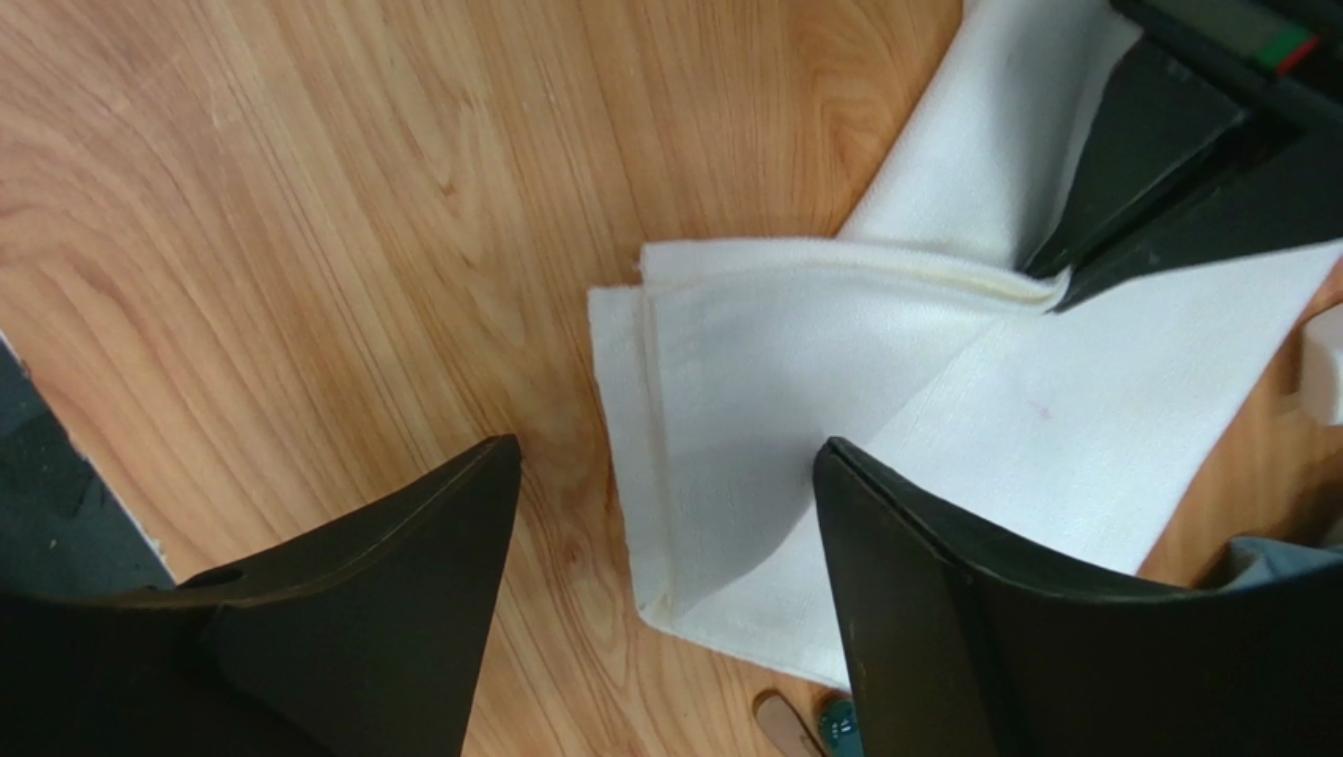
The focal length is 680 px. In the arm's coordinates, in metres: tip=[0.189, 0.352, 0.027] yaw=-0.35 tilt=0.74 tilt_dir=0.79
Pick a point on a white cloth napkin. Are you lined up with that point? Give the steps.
White cloth napkin: at (874, 338)
Going straight down, the gripper lands at: (643, 438)
Error right in the picture: about 0.061 m
Error up in the picture: about 0.020 m
Picture right, in the arm's axes = (cos(yaw), sin(yaw)) = (cos(-0.35), sin(-0.35)) = (0.939, -0.343)
Picture up, in the arm's axes = (-sin(yaw), cos(yaw)) = (0.343, 0.939)
Move = error right * picture right + error up * picture up = 0.061 * (0.939, -0.343) + 0.020 * (0.343, 0.939) = (0.064, -0.002) m
Target = tip + move = (0.189, 0.352) + (0.064, -0.002) = (0.253, 0.350) m
Length of the move = sqrt(0.064^2 + (-0.002)^2) = 0.064 m
Lined up (within 0.02 m)? 0.064 >= 0.02, so no
